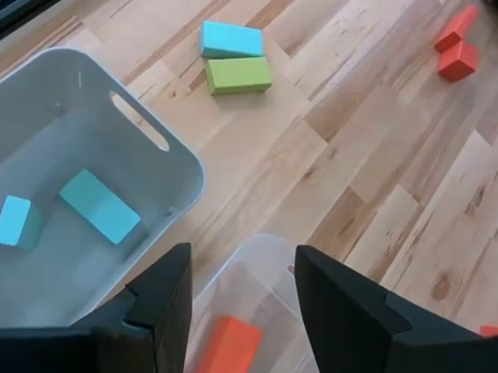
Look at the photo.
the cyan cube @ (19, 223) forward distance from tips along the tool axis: 11 centimeters
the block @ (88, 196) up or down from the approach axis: Down
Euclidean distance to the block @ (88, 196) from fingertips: 21 centimeters
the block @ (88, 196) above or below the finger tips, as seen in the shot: Above
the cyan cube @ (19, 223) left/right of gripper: Left
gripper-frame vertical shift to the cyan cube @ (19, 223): Down 3 centimeters
